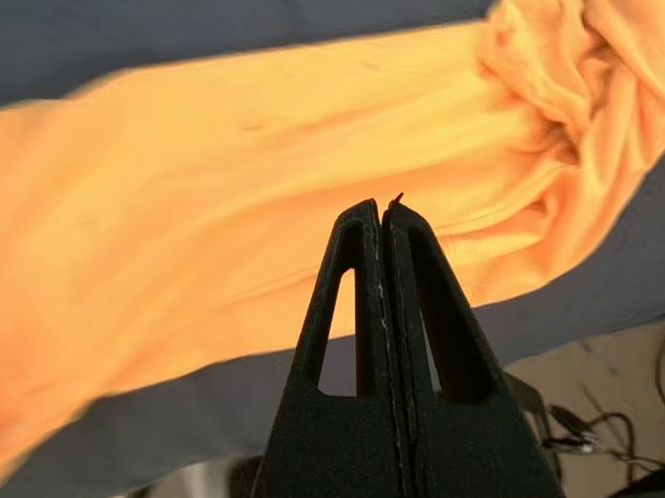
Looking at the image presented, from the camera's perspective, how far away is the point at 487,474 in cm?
7.3

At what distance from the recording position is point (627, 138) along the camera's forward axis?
0.313 metres

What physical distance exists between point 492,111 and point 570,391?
3.072ft

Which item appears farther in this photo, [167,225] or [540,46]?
[540,46]

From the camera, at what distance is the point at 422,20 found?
1.054 ft

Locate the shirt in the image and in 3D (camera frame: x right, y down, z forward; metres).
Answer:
[185, 180], at (-0.062, -0.029, 0.244)

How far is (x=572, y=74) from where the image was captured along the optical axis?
310 millimetres

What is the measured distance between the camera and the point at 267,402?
0.298 m

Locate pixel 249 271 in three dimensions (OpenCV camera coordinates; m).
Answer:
(-0.037, 0.010, 0.261)

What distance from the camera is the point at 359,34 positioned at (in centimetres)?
30.7

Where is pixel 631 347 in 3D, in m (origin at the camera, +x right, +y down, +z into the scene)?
(0.607, 0.199, 1.162)

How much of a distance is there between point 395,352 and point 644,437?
4.360ft

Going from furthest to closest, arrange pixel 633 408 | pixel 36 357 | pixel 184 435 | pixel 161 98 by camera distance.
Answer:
pixel 633 408 → pixel 184 435 → pixel 161 98 → pixel 36 357

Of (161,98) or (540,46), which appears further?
(540,46)

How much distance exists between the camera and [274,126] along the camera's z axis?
265 mm

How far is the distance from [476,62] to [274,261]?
151mm

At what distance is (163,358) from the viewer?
0.251 m

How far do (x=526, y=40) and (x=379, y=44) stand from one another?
3.23 inches
